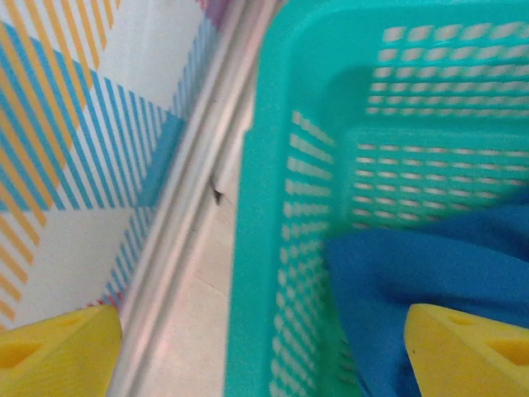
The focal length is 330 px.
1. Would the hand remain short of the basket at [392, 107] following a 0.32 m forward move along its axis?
no
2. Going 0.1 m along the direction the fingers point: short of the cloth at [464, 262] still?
no
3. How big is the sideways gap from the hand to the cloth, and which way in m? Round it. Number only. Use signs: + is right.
+0.10
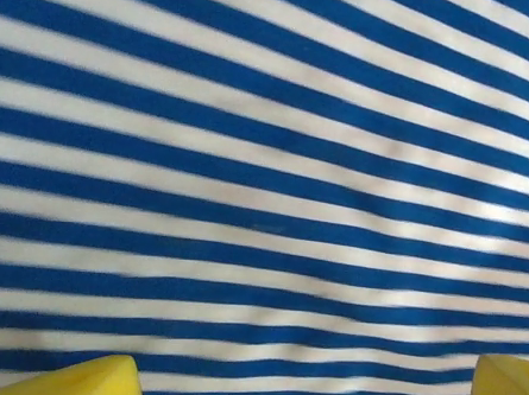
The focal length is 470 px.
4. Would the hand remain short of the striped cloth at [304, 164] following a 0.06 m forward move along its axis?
no
